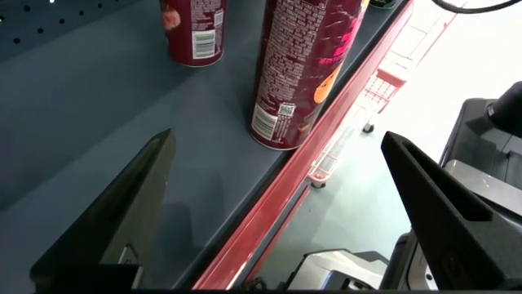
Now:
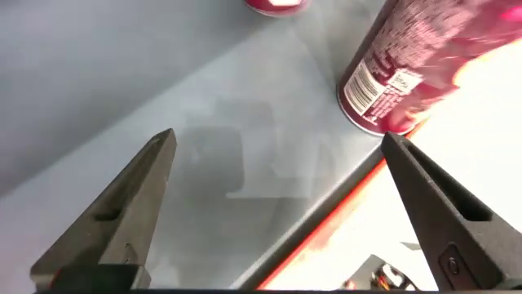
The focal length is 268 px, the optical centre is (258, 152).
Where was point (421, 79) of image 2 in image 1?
[295, 106]
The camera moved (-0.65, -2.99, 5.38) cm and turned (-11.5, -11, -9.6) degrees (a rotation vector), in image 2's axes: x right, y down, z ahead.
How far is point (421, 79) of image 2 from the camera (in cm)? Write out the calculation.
Same point in image 1: (295, 106)
Lens distortion: small
With the camera's turn undone = (295, 106) rotated by (11.5, 11, 9.6) degrees = (366, 56)
Disparity in x = 366 - 421 = -55 px
Pixels from centre = 366 - 258 = 108 px
Depth = (focal length * move right - pixels from centre * move ahead) / disparity = (268 * (-0.65) - 108 * 5.38) / (-55) = (-174.2 - 581.04) / (-55) = -755.24 / (-55) = 13.7 cm
